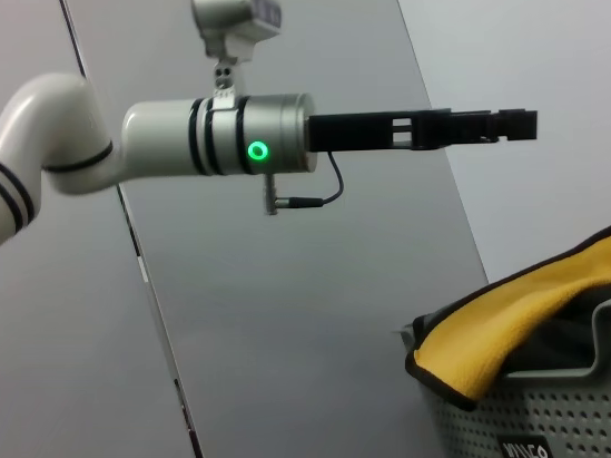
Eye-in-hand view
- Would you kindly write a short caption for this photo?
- A white robot arm with a black gripper reaches across a pale wall near a cloth draped over a grey basket.
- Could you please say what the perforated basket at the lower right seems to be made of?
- It looks like plastic.
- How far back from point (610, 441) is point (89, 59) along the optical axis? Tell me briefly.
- 37.5 centimeters more distance.
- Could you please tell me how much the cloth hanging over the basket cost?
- Sorry, the photo can't show that.
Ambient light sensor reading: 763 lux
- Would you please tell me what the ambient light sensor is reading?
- The ambient light sensor is reading 763 lux.
